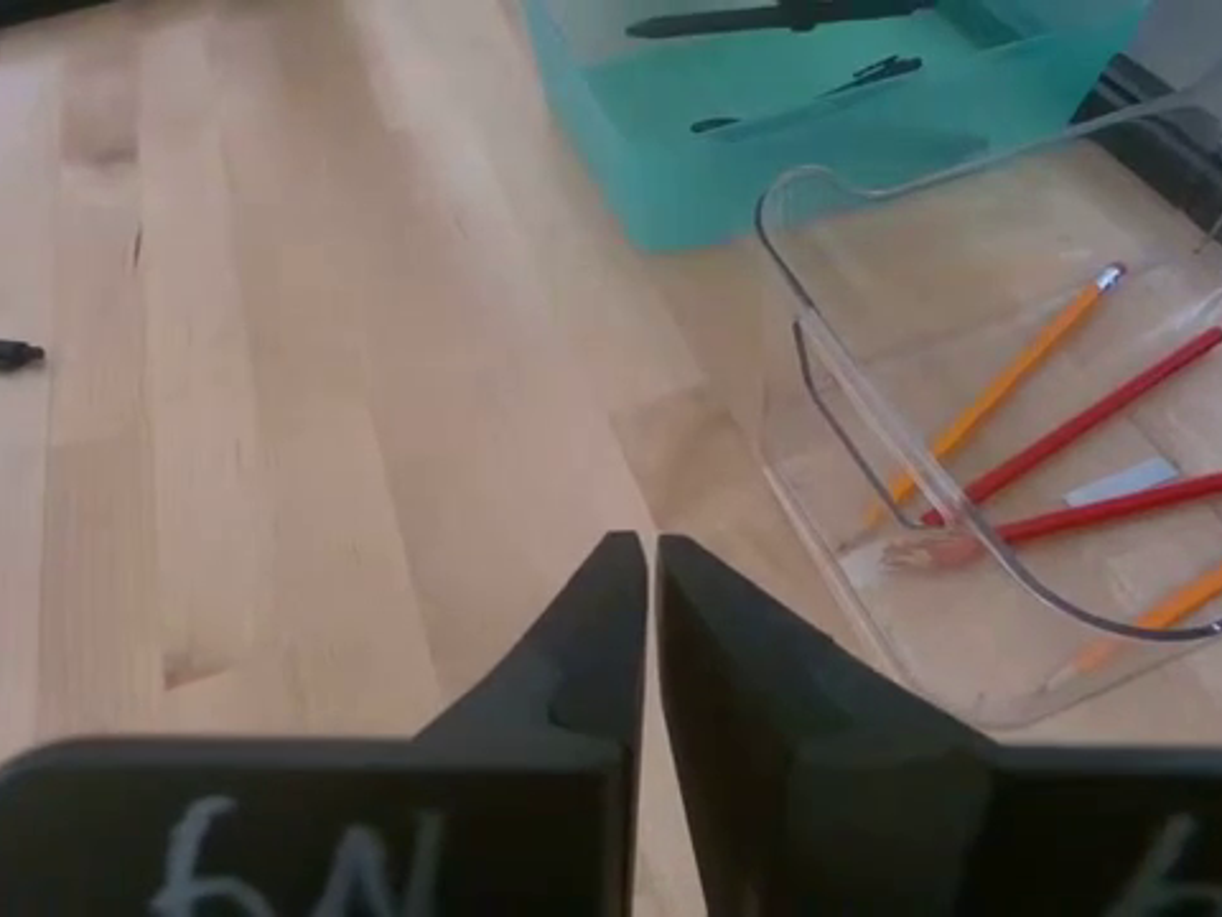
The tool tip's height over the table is 167 mm.
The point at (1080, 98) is 17 mm above the table.
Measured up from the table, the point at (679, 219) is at 18 mm.
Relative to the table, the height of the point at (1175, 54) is 29 mm.
